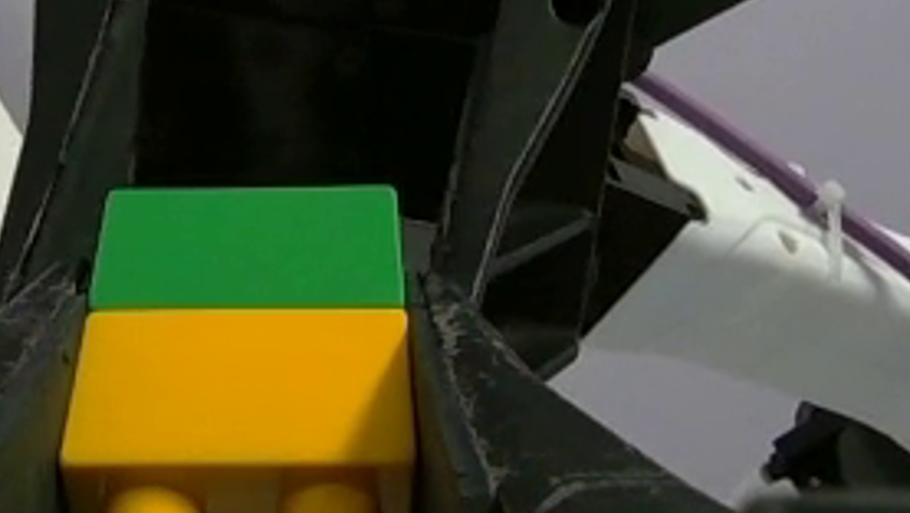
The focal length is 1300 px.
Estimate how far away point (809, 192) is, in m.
0.404
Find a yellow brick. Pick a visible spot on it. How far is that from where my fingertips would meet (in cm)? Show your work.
Where the fingertips would meet: at (254, 295), depth ~ 14.9 cm
Yellow brick: at (244, 471), depth ~ 11.6 cm
Forward = object depth - fingertip depth = 11.6 - 14.9 = -3.3 cm
Right of the fingertips ~ 0.0 cm
Down from the fingertips ~ 1.2 cm
Distance = sqrt(forward**2 + right**2 + down**2) = sqrt((-3.3)**2 + 0.0**2 + 1.2**2) = 3.5 cm
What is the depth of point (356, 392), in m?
0.121
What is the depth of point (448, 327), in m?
0.120
